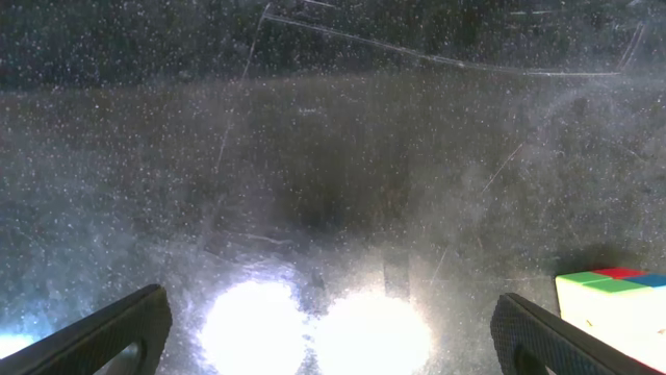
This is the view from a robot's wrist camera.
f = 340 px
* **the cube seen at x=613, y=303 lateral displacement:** Right by 170 millimetres.
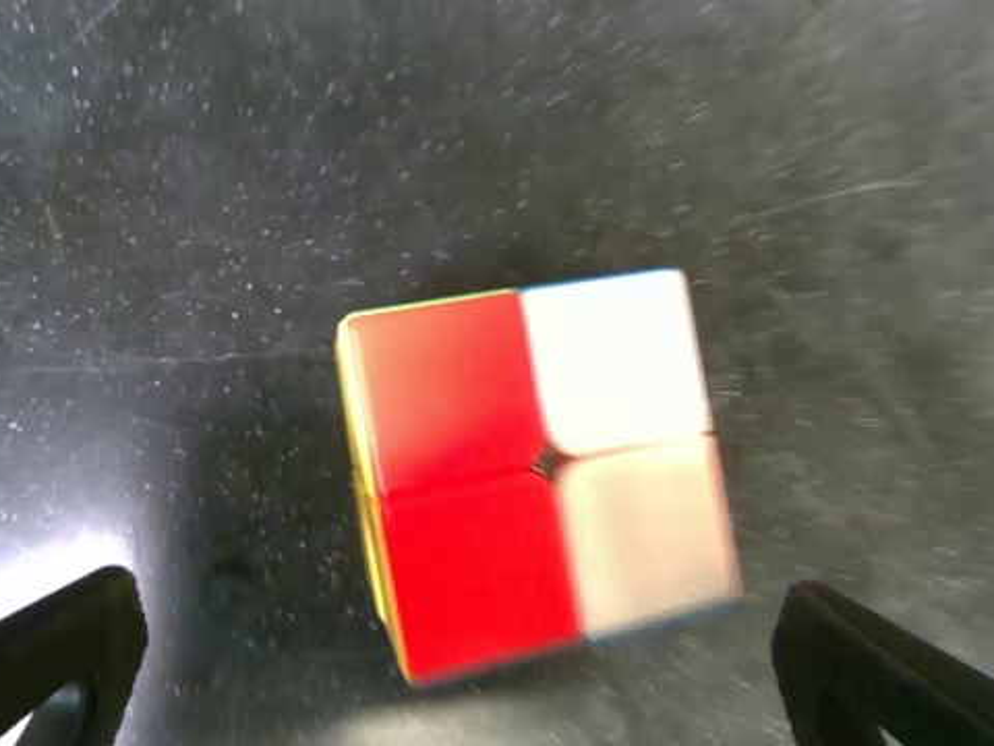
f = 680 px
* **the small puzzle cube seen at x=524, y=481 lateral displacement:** Right by 10 millimetres.
